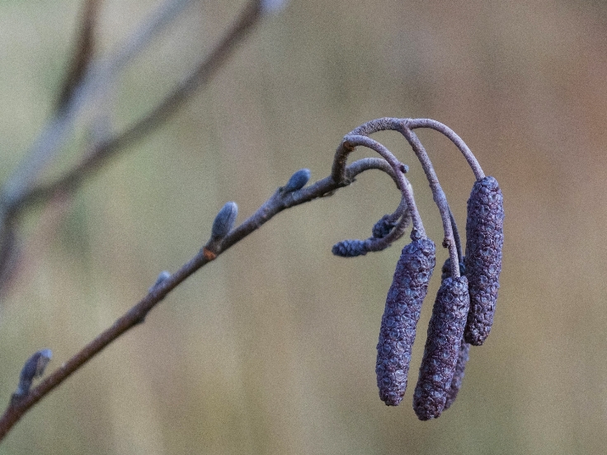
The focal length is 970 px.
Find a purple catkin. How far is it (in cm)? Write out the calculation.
Position in the image: (402, 316)
Edge pixels: (386, 404), (419, 236)
Span in the image = sqrt((419 - 386)^2 + (404 - 236)^2) = 171 px
Physical span: about 2.5 cm
Depth = focal length * physical span / span in the image = 970 * 2.5 / 171 = 14.2 cm
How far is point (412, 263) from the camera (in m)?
0.14
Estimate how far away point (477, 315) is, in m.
0.15
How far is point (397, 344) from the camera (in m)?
0.14
